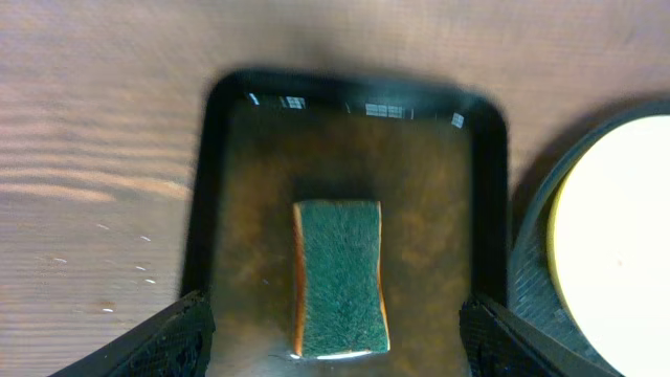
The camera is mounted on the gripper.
What is the separation between the fingertips and the sponge at (338, 278) in cm? Format: JSON
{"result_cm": 10.4}
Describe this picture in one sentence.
A green piece that looks like a sponge lies in a dark tray on a wooden surface, with a round white item with a yellow rim at the right and dark gripper fingers at the bottom.
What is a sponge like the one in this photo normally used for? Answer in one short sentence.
It is used for scrubbing and cleaning dishes or surfaces.
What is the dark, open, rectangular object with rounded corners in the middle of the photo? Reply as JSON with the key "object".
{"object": "tray"}
